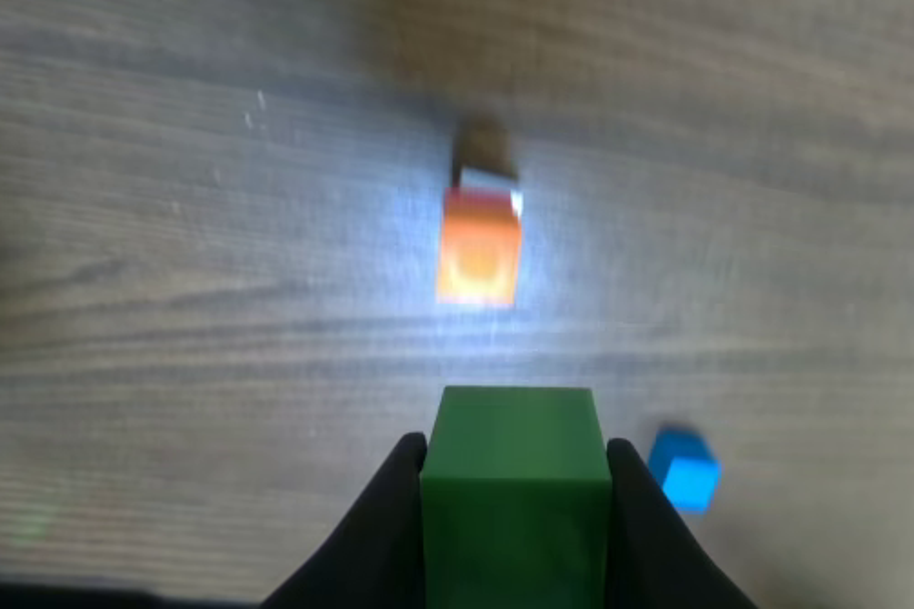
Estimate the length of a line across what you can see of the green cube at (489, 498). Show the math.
Real size ≈ 2.6 cm
Edges: (422, 498), (609, 498)
Size in the image = 609 − 422 = 187 px
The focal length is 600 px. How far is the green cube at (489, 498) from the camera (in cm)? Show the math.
Depth = focal length × real size / size in the image = 600 × 2.6 / 187 = 8.3 cm
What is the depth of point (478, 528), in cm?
8.2
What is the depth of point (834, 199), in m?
0.27
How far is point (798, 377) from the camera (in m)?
0.30
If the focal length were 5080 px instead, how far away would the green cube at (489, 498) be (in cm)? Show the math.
Depth = focal length × real size / size in the image = 5080 × 2.6 / 187 = 70.6 cm
